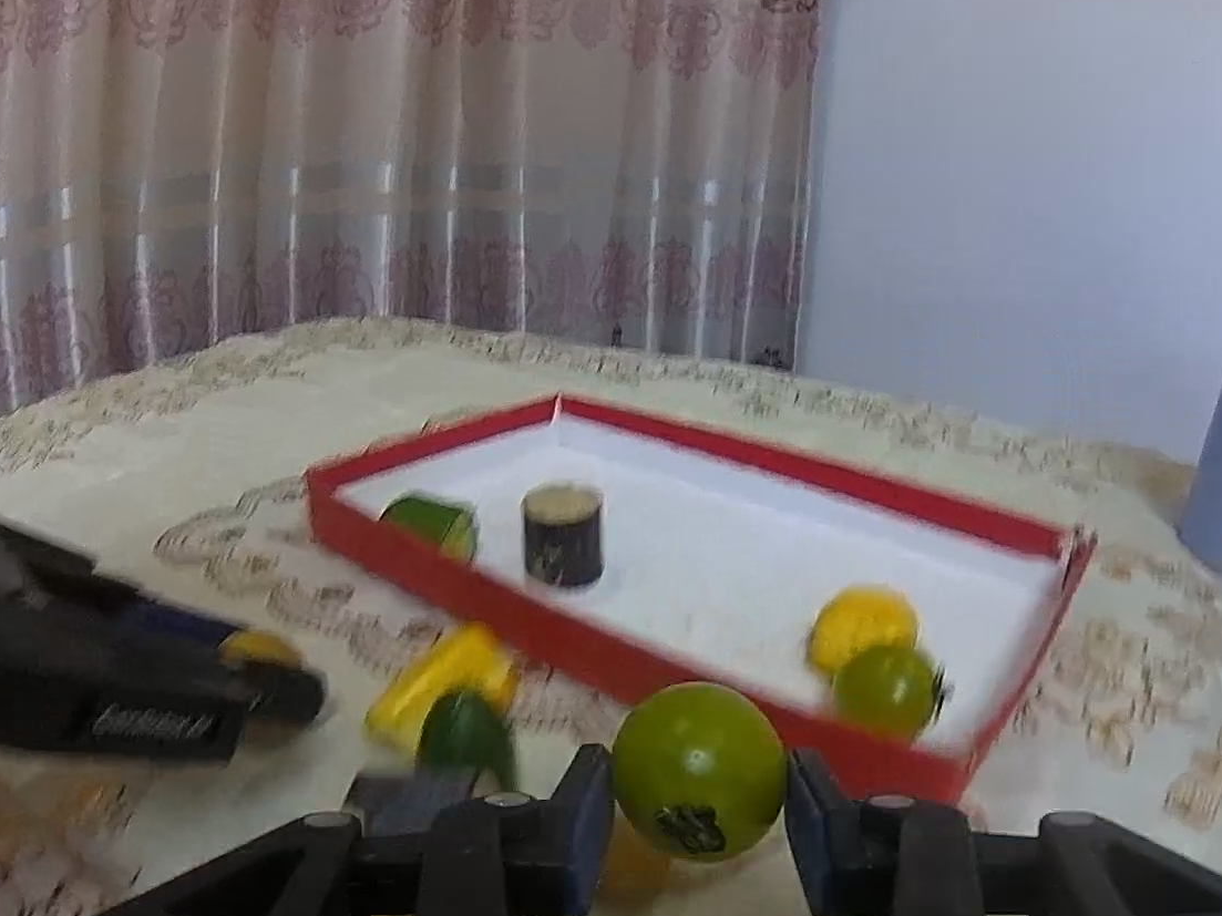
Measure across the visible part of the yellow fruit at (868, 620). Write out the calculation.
True size ≈ 4.1 cm
Edge pixels: (808, 643), (909, 605)
Size in pixels = √((909 - 808)² + (643 - 605)²) = 108 px
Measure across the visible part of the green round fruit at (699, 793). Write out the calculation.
True size ≈ 3.0 cm
Edge pixels: (699, 682), (699, 860)
Size in pixels = 860 - 682 = 178 px
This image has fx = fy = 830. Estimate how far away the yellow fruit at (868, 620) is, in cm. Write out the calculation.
Depth = focal length · true size / size in pixels = 830 · 4.1 / 108 = 31.5 cm
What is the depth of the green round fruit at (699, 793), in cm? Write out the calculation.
Depth = focal length · true size / size in pixels = 830 · 3.0 / 178 = 14.0 cm
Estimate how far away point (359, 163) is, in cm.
92.6
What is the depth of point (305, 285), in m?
0.978
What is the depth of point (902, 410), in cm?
66.1
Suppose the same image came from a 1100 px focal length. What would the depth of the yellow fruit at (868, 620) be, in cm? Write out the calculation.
Depth = focal length · true size / size in pixels = 1100 · 4.1 / 108 = 41.8 cm
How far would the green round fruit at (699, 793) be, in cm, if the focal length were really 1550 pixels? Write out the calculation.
Depth = focal length · true size / size in pixels = 1550 · 3.0 / 178 = 26.1 cm
